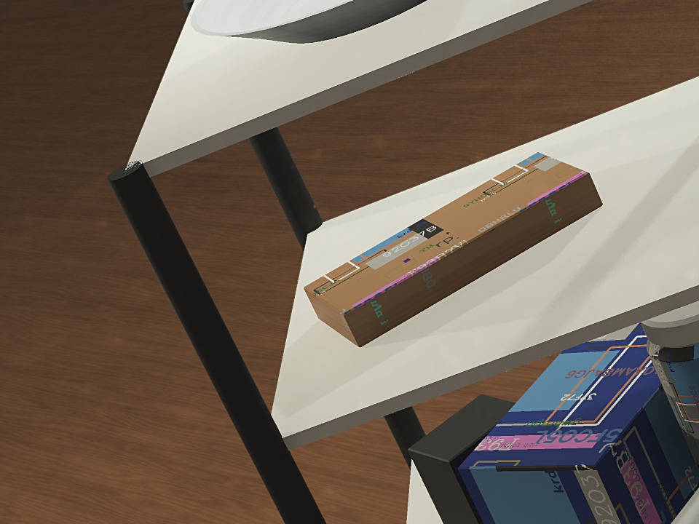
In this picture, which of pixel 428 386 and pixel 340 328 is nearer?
pixel 428 386

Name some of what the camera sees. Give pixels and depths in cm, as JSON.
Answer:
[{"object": "box", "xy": [452, 247], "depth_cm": 117.8}]

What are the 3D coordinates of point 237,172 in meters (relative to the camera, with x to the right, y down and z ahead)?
(-0.148, -0.118, 3.084)

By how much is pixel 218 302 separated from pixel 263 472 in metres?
1.58

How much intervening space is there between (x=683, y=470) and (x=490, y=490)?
100 millimetres

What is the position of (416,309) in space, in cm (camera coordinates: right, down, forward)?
(3.3, 2.4, 117.5)

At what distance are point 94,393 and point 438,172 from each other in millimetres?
488

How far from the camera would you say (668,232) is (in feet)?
3.72

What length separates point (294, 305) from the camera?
4.129 feet

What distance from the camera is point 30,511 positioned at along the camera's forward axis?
7.809 feet

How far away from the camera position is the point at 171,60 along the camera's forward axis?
1.20m

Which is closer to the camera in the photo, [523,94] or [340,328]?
[340,328]

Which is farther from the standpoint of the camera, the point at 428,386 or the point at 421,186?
the point at 421,186

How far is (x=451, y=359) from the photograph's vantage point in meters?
1.11

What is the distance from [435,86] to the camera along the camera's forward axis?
10.006ft

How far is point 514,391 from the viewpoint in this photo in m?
2.15

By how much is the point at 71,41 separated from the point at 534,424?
3.03 m

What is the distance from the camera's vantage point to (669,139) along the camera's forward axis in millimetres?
1241
